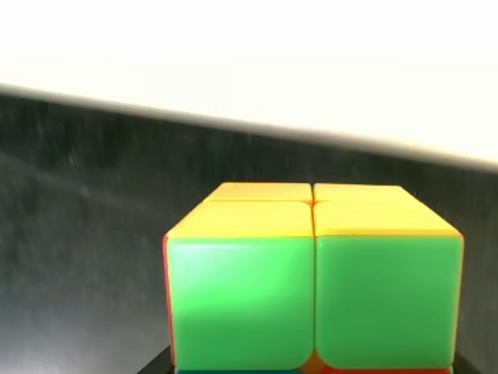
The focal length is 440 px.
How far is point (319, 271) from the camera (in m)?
0.073
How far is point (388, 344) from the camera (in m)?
0.076
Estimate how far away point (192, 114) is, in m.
0.175
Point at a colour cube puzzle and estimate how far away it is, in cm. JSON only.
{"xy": [314, 268], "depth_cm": 7.3}
